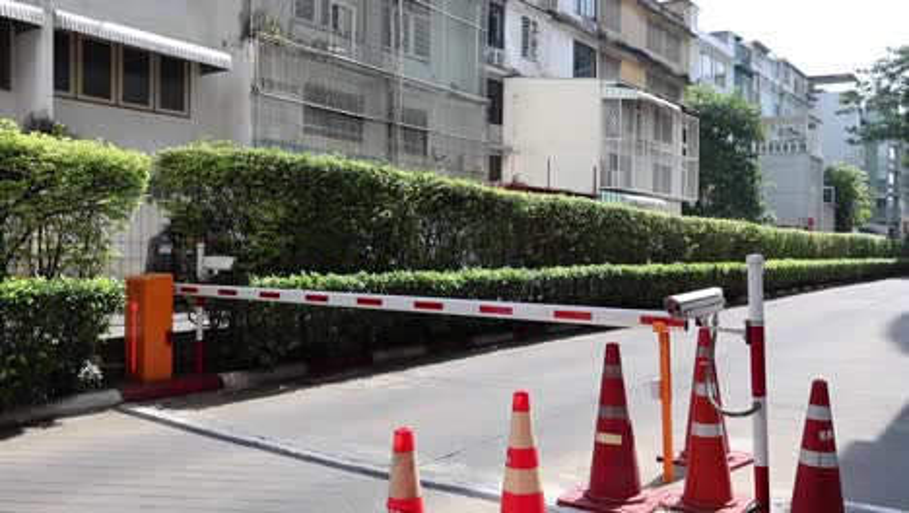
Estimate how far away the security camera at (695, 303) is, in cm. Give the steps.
Edge pixels: (666, 310), (724, 297)
Actual size: about 34.0 cm
Size in the image = sqrt((724 - 666)^2 + (310 - 297)^2) = 59 px
Focal length: about 980 px
Distance from the camera = focal length * actual size / size in the image = 980 * 34.0 / 59 = 564.7 cm
